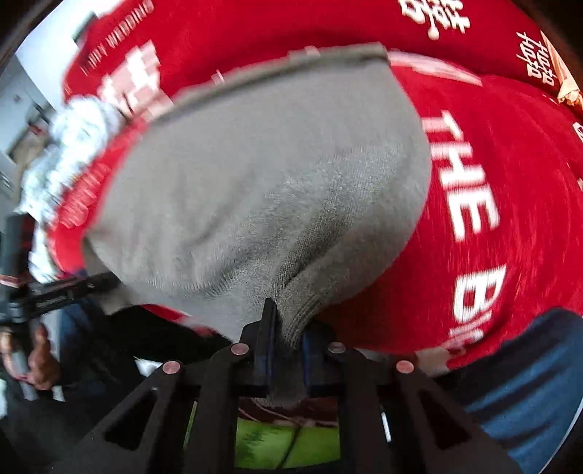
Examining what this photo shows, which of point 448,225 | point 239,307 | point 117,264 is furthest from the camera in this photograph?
point 117,264

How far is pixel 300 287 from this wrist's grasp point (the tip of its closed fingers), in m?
0.025

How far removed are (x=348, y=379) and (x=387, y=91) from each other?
0.221 metres

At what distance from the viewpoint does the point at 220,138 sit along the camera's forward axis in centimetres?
20.3

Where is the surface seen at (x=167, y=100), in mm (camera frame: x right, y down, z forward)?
(-358, -451, 499)

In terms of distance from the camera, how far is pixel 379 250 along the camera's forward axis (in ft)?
0.369

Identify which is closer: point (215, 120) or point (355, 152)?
point (355, 152)

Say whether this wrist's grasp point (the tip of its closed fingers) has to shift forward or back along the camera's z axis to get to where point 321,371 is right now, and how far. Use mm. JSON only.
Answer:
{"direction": "back", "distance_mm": 60}

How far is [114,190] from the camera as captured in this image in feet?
0.856

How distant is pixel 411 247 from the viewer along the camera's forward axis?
0.108 m

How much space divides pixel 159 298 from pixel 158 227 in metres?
0.066

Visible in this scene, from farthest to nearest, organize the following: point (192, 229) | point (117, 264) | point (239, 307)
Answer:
point (117, 264)
point (192, 229)
point (239, 307)

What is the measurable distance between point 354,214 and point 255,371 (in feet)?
0.318

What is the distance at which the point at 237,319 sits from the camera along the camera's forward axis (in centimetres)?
13.4

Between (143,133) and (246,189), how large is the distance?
328mm

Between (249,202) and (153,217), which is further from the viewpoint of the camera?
(153,217)

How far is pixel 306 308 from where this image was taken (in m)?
0.103

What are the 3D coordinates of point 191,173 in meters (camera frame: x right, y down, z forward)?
(-0.091, -0.073, 0.195)

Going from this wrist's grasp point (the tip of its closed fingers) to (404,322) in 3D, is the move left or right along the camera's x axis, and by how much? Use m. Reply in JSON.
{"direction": "right", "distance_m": 0.061}

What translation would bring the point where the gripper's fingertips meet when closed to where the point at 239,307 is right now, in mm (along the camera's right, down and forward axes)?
(-30, 0, 5)

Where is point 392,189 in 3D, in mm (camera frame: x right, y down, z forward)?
(63, -35, 117)

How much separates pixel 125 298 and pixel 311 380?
0.228m

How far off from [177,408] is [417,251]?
12.8 centimetres

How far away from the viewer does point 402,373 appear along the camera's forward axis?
6.1cm

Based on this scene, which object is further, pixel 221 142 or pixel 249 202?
pixel 221 142

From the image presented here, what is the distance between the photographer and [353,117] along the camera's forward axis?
15.3 cm

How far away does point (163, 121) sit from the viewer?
0.297m
